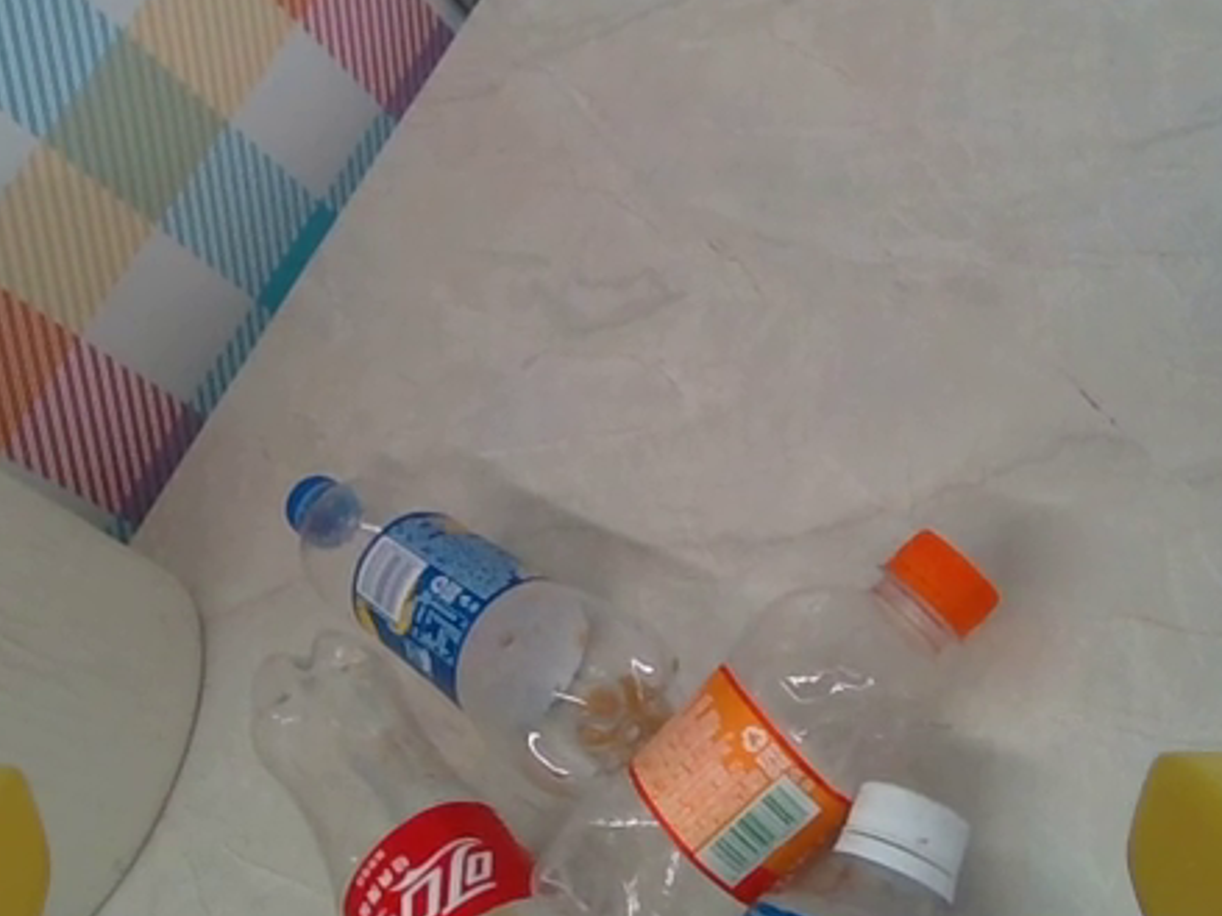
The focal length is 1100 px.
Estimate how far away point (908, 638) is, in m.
0.305
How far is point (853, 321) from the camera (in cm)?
42.4
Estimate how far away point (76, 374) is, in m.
0.699
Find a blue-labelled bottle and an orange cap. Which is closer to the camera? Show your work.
Blue-labelled bottle: pixel (563, 680), depth: about 34.9 cm
Orange cap: pixel (928, 566), depth: about 30.9 cm
Depths: 30.9 < 34.9
Closer: orange cap
